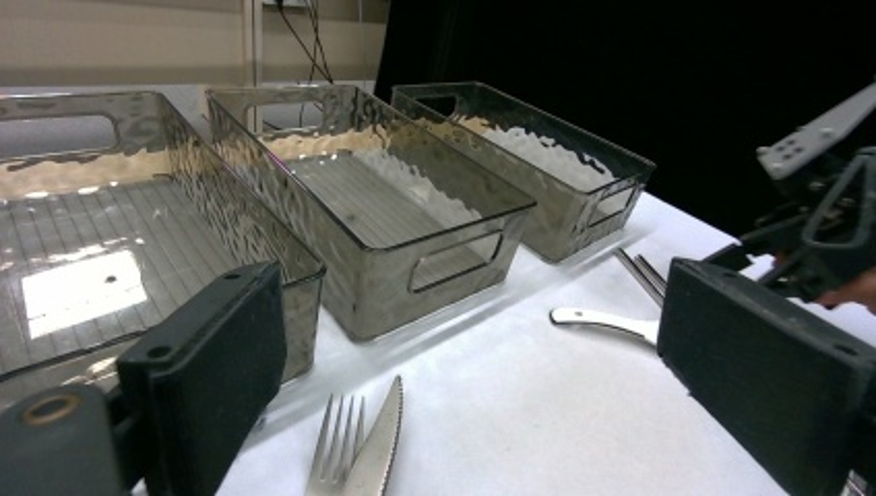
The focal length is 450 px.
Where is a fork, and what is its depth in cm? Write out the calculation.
Pixel: (335, 453)
Opposite edges: (319, 442), (357, 452)
Apparent size = √((357 − 319)² + (452 − 442)²) = 39 px
Real size ≈ 2.0 cm
Depth = focal length × real size ÷ apparent size = 450 × 2.0 ÷ 39 = 23.1 cm
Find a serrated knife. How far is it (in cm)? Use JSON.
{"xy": [372, 468], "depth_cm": 21.5}
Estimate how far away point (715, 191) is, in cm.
81.5
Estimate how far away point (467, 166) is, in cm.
37.9
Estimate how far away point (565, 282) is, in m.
0.39
